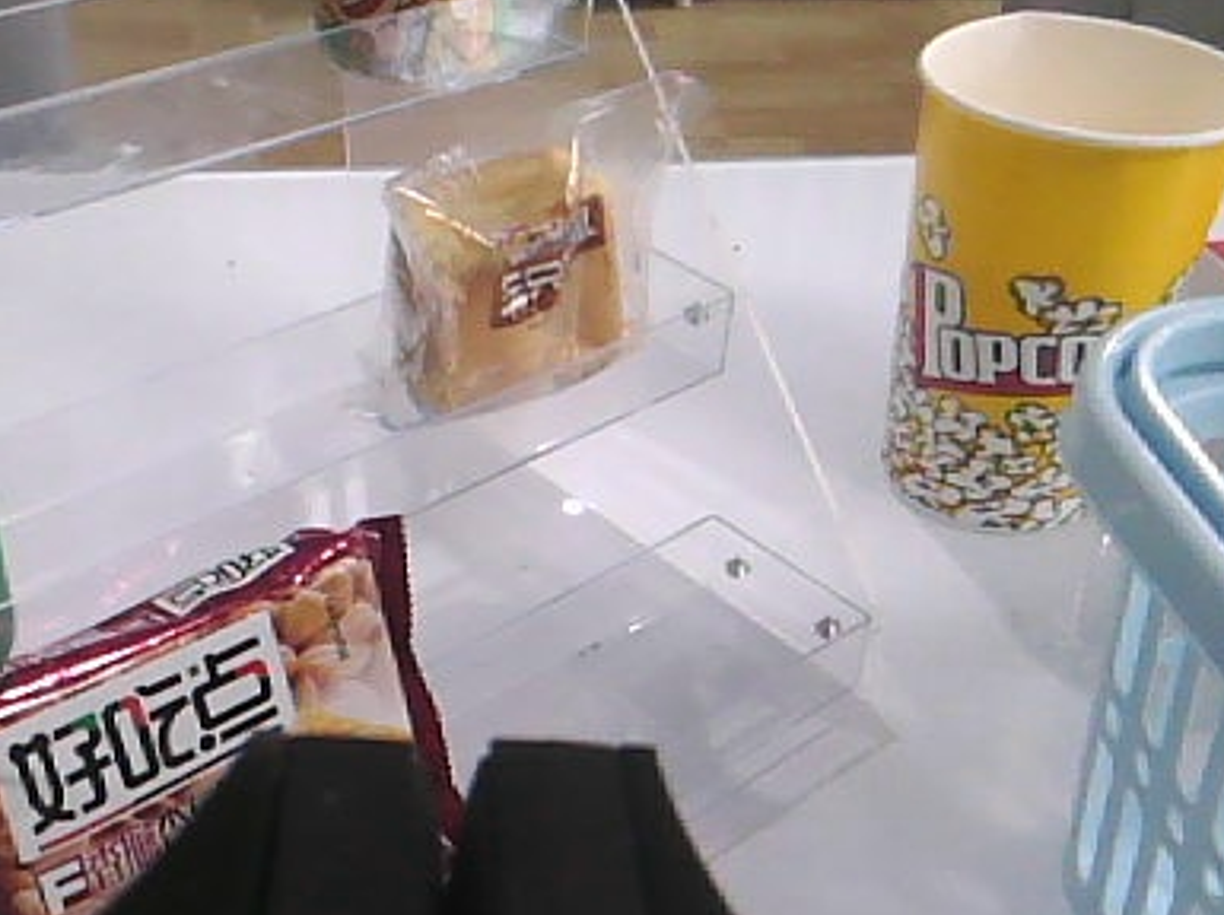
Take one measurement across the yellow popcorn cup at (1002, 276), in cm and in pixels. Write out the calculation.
True size ≈ 19.9 cm
Edges: (900, 490), (1123, 23)
Size in pixels = sqrt((1123 - 900)^2 + (490 - 23)^2) = 518 px
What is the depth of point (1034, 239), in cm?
55.1
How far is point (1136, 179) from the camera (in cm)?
52.6
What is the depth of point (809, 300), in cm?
79.8
